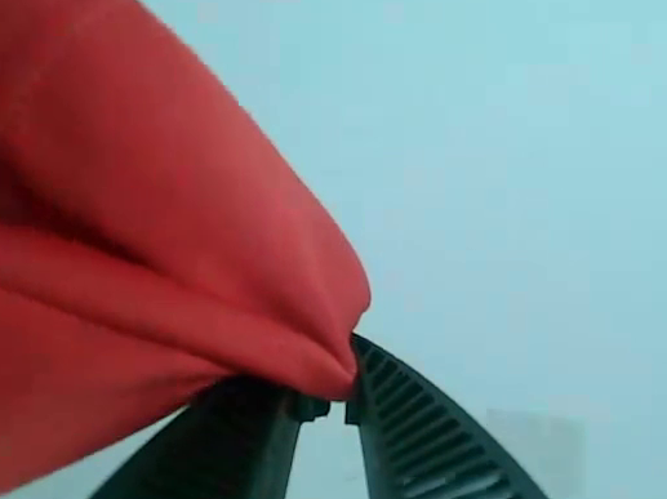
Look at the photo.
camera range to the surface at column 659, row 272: 41 centimetres
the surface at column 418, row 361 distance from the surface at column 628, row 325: 16 centimetres
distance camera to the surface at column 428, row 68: 40 centimetres
